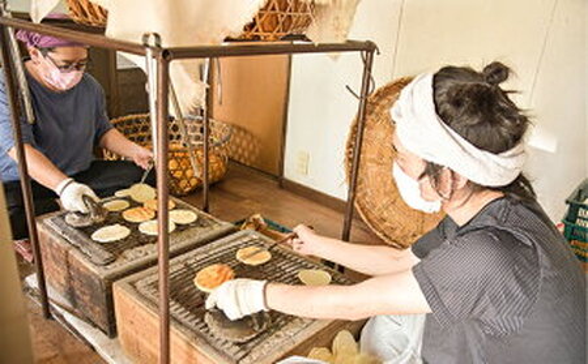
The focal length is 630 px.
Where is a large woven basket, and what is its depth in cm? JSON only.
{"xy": [379, 175], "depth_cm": 213.2}
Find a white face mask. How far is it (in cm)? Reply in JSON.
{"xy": [413, 192], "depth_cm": 116.6}
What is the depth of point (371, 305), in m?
1.073
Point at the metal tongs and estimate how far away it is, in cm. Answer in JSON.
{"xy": [271, 245], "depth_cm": 151.5}
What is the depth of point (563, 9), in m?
1.731
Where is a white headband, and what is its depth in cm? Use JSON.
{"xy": [447, 140], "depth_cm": 102.7}
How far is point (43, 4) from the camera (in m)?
1.091
